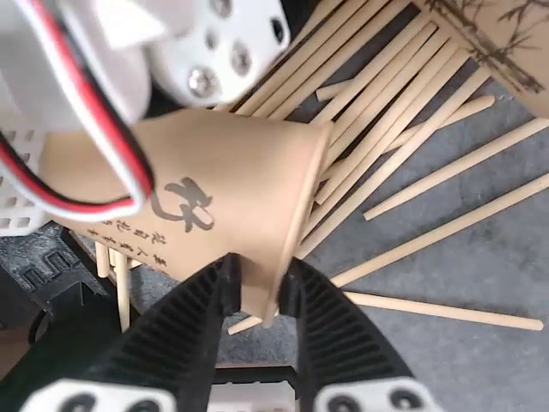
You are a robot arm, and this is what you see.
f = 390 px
**Question:** is the paper cup at (215, 190) nearer to camera compared to the spot at pixel (82, 317)
(Y/N)
**Answer:** Y.

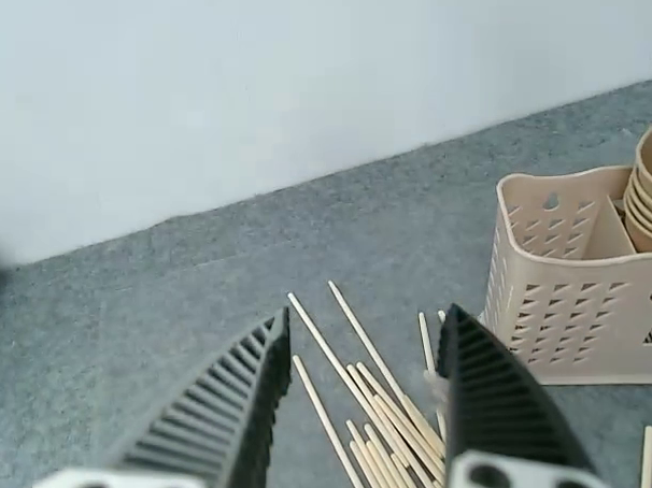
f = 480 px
**Question:** is the chopsticks at (379, 402) nearer to camera compared to the basket at (562, 281)
(Y/N)
**Answer:** N.

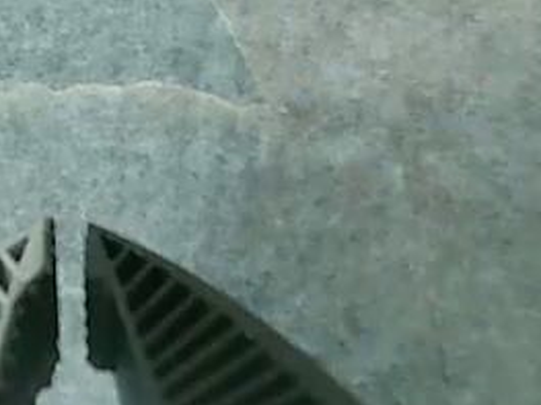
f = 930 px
**Question:** is the spot at pixel (221, 229) nearer to camera compared to the spot at pixel (126, 282)
(Y/N)
**Answer:** N.

